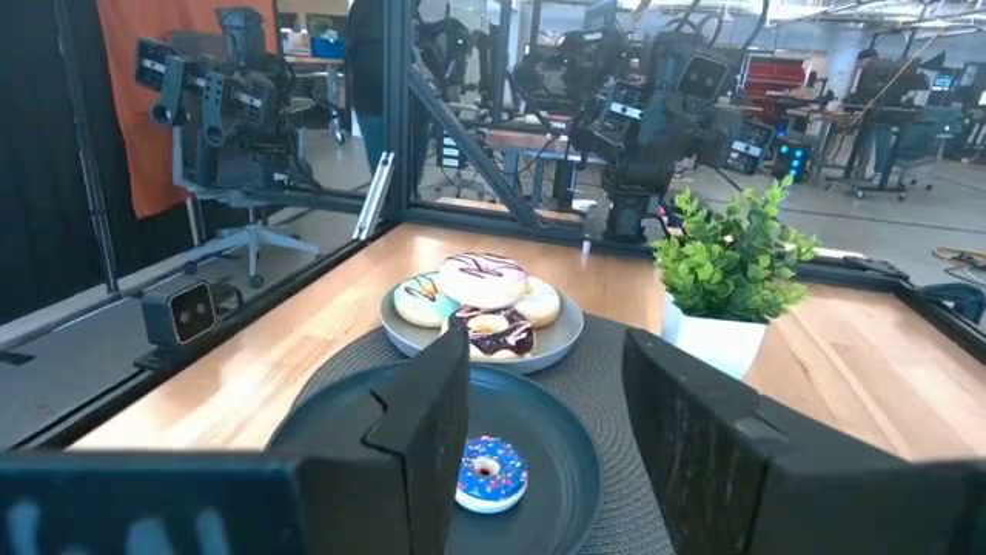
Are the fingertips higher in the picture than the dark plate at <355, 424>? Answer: Yes.
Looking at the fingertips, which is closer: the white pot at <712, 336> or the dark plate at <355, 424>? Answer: The dark plate.
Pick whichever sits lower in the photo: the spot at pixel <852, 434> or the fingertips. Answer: The spot at pixel <852, 434>.
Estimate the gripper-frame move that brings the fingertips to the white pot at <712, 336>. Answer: 6.5 inches right, 5.0 inches down, 10.3 inches forward.
